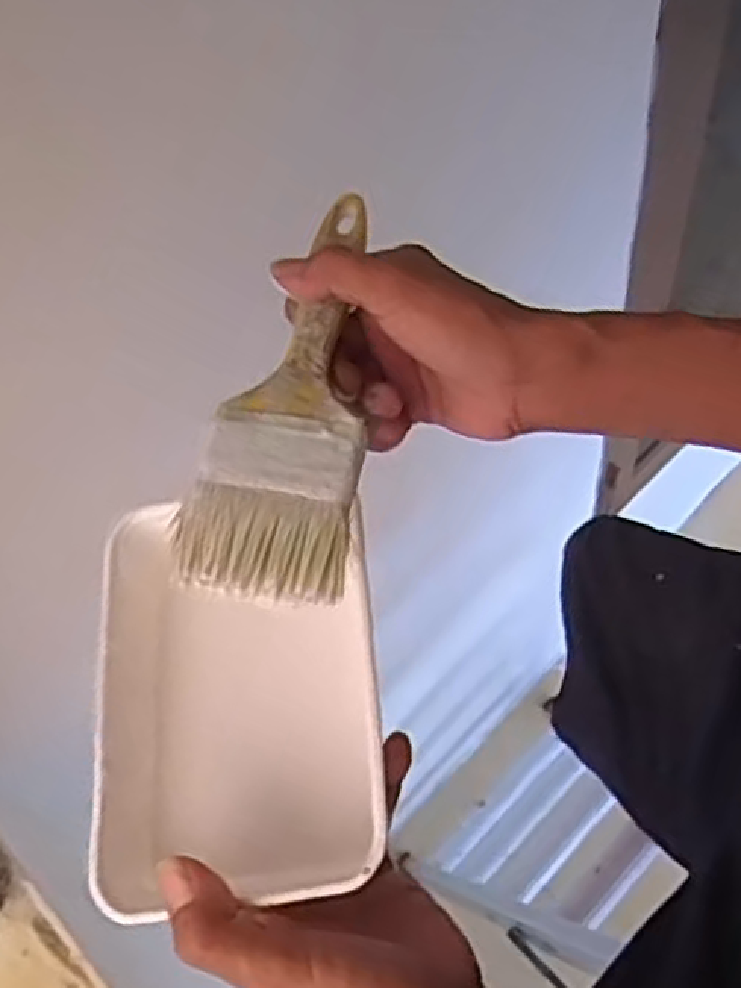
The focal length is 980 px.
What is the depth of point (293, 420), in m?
0.405
